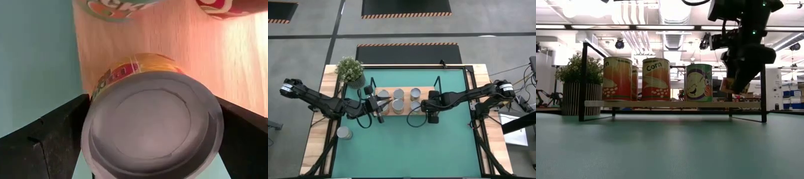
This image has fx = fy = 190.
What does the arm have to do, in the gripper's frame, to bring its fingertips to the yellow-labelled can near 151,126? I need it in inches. 0.1 left, 0.1 down, 0.6 back
